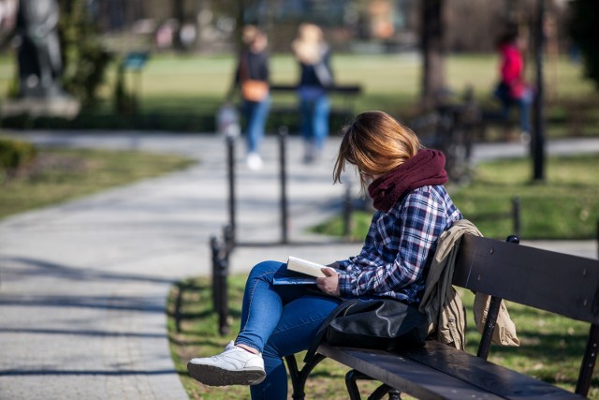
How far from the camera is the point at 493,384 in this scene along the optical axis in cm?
601

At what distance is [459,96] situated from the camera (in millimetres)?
37398

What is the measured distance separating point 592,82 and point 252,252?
16.7 meters

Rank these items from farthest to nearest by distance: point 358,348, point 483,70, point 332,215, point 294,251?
point 483,70
point 332,215
point 294,251
point 358,348

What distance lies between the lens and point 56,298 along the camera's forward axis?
12.2 metres

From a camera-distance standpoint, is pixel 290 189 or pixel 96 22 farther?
pixel 96 22

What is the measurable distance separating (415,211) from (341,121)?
25.0 m

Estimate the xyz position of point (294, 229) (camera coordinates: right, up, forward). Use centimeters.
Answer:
(-5, -29, 1666)

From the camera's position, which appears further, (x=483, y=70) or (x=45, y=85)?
(x=483, y=70)

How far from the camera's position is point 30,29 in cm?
3667

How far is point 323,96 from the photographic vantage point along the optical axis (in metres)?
25.3

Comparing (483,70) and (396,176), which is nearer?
(396,176)

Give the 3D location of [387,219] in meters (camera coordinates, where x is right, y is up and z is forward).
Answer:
(0.37, -0.08, 7.13)

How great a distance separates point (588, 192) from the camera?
61.8ft

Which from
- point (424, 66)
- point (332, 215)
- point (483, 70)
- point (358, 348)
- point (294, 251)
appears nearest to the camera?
point (358, 348)

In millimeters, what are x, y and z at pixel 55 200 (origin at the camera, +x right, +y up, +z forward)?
(-2962, 0, 20339)

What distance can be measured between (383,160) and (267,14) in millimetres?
68036

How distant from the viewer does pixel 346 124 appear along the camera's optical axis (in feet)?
25.3

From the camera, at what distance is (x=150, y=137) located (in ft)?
108

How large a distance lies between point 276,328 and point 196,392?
1844 mm

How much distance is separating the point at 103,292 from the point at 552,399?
23.6 feet

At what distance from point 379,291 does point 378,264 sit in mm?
172

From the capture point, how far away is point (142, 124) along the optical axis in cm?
3579
